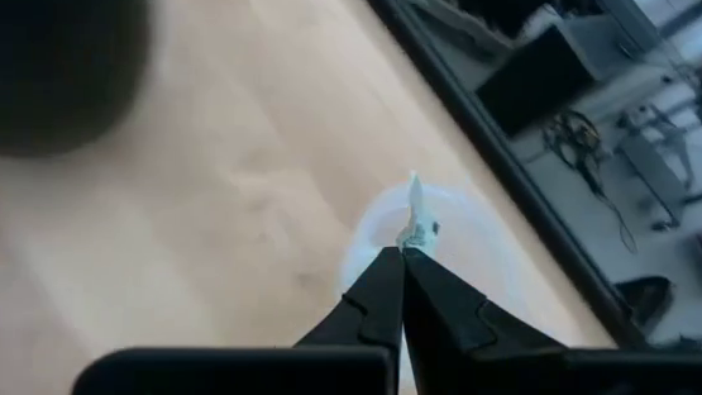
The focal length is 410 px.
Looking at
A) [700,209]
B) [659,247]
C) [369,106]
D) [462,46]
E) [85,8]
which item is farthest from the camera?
[700,209]

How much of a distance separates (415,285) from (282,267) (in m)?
0.15

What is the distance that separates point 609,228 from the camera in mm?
2138

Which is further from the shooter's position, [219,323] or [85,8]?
[219,323]

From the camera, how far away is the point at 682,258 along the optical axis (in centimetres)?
241.5

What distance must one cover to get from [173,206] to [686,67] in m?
3.16

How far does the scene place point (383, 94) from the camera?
318 mm

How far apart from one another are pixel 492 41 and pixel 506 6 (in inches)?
6.61

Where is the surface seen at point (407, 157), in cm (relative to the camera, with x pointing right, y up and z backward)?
(4.2, 2.9, -30.3)

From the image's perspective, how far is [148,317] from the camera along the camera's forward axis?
0.596ft

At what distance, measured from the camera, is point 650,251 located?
225.9 centimetres

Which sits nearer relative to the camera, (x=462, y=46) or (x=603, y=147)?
(x=462, y=46)

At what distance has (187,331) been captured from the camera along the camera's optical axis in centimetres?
18.7

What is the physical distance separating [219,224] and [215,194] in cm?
1.7

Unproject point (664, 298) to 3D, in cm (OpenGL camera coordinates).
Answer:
(25.9, -8.3, -33.3)

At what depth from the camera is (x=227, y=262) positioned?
20.8 centimetres

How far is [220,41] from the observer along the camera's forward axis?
0.26 meters

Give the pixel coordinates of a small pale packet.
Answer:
(412, 212)
